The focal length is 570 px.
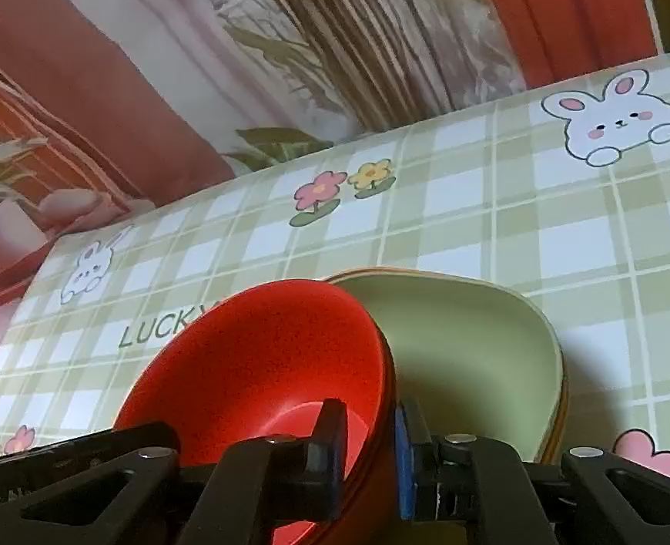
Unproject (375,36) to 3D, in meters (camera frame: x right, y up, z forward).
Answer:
(0.029, 0.176, 0.407)

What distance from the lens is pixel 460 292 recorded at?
0.225m

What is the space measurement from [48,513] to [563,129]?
12.80 inches

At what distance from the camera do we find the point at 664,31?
34.1cm

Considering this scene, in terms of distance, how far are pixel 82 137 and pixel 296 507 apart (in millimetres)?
521

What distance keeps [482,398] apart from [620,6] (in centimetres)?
29.1

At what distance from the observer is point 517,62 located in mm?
392

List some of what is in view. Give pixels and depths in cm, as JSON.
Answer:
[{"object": "pale green squarish plate", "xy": [472, 348], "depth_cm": 22.6}]

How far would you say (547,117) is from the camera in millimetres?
332

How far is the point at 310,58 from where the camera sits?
1.407 ft

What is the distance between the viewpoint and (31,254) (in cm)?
66.7

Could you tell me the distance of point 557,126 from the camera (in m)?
0.321

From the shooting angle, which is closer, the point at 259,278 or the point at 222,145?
the point at 259,278

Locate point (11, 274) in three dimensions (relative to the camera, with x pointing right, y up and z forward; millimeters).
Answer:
(-441, -2, 697)

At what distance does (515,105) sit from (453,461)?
0.316m

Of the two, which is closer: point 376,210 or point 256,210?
point 376,210

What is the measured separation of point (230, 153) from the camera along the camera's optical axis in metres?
0.527

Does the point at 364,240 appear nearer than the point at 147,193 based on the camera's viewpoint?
Yes
